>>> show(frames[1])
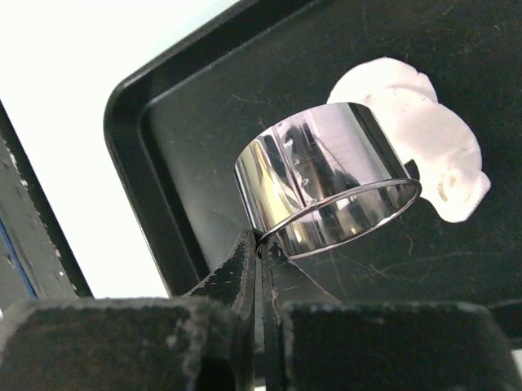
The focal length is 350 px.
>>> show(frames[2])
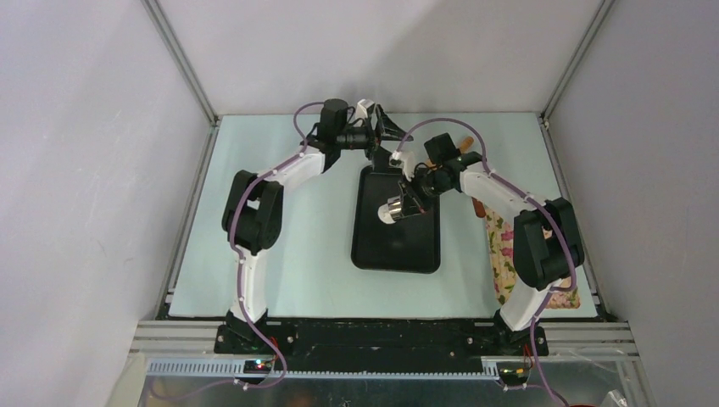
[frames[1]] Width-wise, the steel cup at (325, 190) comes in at 58 millimeters.
